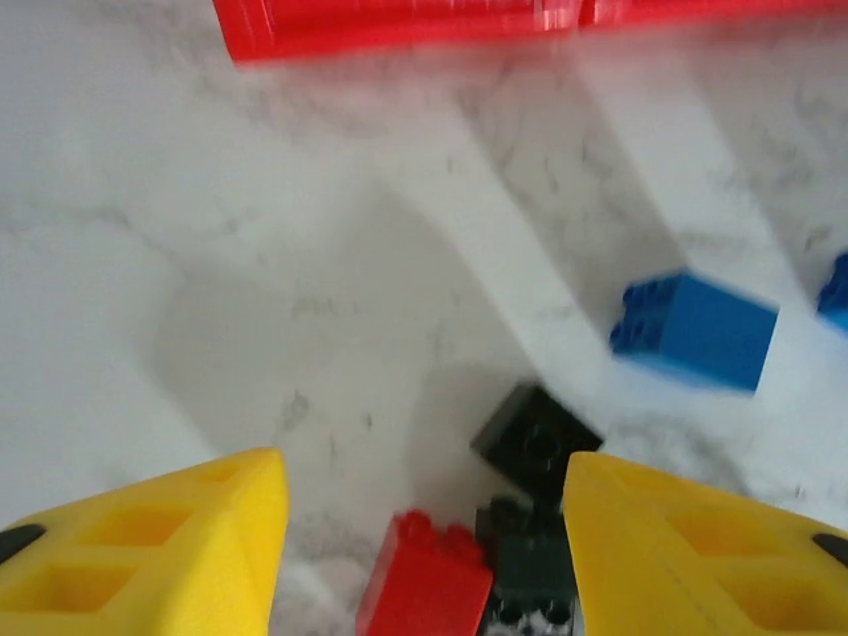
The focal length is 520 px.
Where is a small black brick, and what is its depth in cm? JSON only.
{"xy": [537, 437], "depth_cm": 17.3}
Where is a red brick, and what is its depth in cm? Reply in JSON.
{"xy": [424, 583], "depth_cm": 15.7}
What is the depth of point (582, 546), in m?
0.087
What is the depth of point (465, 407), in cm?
19.4
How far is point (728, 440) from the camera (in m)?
0.205
